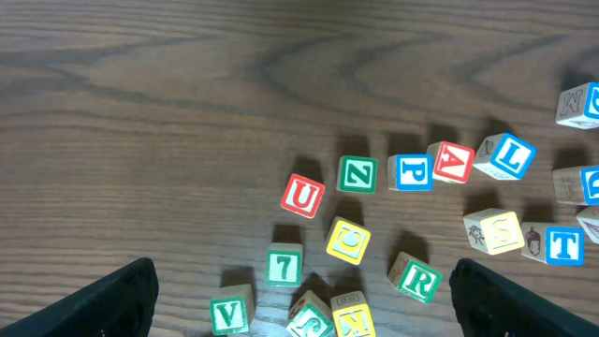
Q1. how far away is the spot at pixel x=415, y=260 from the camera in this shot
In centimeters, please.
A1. 25.5

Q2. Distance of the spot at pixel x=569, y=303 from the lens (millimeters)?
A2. 275

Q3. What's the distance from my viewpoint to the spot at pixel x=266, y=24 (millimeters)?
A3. 294

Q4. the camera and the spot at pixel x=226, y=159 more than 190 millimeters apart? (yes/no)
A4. yes

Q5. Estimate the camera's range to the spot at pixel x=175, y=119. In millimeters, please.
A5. 293

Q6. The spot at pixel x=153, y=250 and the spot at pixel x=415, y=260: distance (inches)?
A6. 9.4

